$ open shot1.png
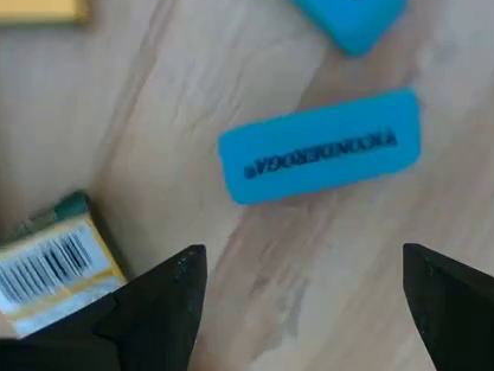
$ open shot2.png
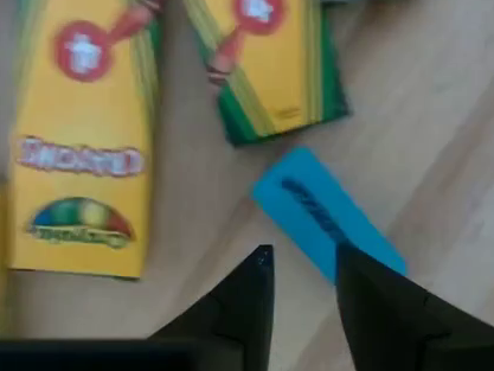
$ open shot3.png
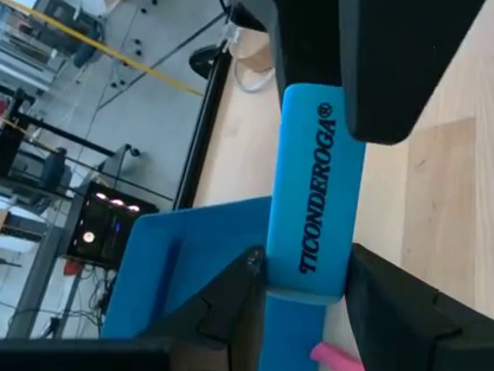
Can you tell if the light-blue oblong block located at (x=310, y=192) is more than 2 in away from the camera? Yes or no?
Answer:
yes
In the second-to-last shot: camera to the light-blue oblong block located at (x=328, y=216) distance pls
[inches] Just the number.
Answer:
4.8
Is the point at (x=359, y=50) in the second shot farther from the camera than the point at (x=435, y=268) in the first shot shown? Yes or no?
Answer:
yes
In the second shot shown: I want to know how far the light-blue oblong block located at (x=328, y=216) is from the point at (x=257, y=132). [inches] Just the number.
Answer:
1.4
